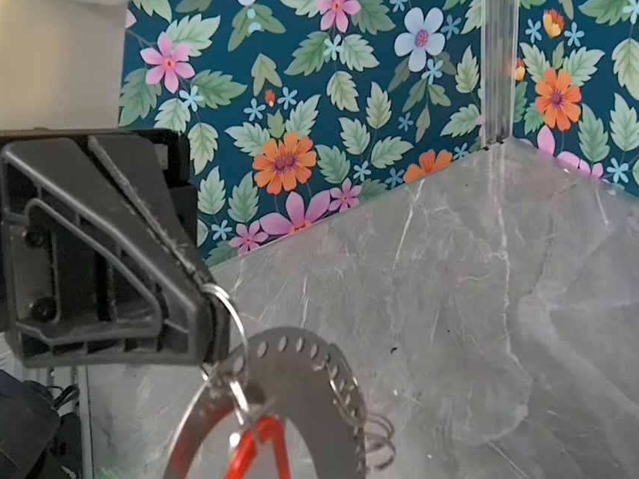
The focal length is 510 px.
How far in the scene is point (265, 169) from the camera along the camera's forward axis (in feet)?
2.540

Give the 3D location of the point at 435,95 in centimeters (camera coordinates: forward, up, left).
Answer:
(84.5, 22.4, -18.9)

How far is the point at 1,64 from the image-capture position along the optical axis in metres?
0.145

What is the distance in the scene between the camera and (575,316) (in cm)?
55.2

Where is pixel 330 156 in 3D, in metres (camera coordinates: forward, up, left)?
(0.813, 0.127, -0.018)

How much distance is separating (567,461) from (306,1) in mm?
582

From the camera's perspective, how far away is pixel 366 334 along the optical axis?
581 mm

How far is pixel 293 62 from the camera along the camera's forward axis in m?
0.717

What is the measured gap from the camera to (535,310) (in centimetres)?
56.7

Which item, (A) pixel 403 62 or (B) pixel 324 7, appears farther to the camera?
(A) pixel 403 62

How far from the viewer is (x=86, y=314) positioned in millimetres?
152

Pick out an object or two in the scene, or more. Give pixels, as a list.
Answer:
- keyring (345, 457)

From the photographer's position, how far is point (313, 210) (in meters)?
0.844

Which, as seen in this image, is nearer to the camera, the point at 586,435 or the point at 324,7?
the point at 586,435

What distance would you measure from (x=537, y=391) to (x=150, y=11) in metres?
0.584

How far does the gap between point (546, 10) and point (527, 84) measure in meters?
0.111

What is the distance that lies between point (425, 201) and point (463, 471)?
0.395m

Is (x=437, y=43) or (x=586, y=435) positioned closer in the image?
(x=586, y=435)
